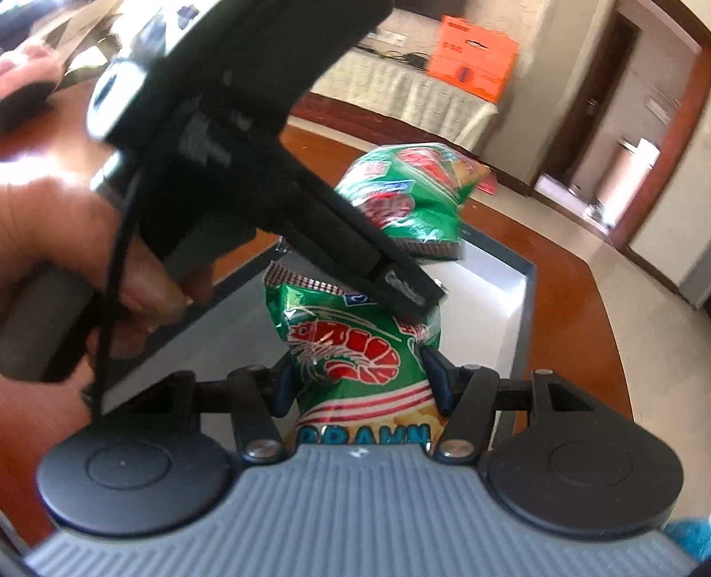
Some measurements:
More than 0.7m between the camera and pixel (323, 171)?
No

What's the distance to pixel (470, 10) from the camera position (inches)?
Around 58.8in

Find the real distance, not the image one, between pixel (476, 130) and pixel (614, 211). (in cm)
Around 194.8cm

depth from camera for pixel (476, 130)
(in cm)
Around 157.5cm

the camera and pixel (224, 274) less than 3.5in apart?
No

